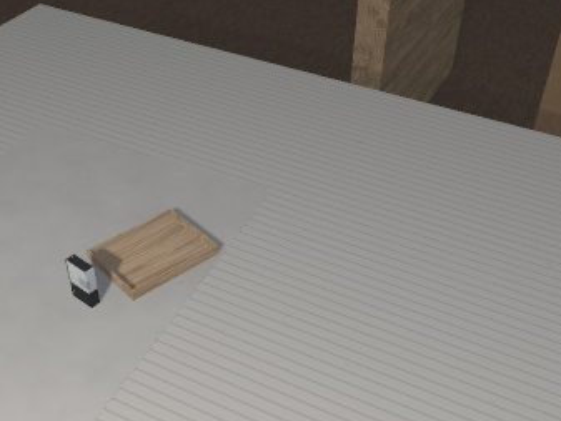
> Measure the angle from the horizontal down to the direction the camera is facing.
38°
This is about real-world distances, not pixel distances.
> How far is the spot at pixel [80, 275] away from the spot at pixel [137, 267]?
0.089 meters
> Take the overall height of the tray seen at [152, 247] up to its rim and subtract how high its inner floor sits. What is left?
0.011 meters
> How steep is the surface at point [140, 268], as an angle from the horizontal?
0°
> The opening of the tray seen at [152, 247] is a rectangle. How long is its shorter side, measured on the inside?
0.089 meters
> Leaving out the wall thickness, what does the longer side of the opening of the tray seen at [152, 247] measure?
0.117 meters
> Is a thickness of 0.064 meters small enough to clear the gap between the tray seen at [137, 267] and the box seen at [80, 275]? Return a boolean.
false
